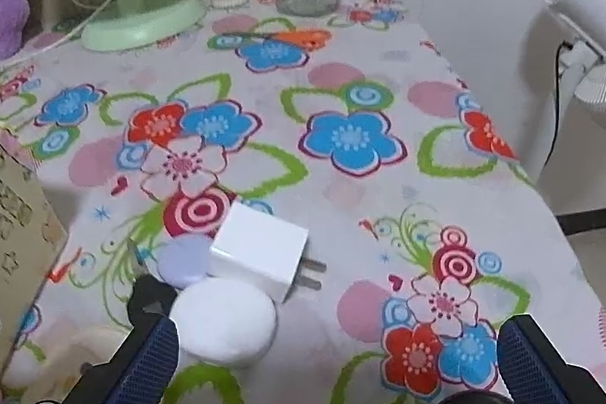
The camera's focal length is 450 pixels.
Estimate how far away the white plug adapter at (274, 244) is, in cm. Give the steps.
Physical size ≈ 3.9 cm
Endpoints: (257, 286), (284, 220)
Size in pixels = sqrt((284 - 257)^2 + (286 - 220)^2) = 71 px
Distance = focal length * physical size / size in pixels = 450 * 3.9 / 71 = 24.7 cm
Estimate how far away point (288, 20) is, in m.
0.53
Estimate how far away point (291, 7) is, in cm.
52.6
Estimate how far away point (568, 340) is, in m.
0.22
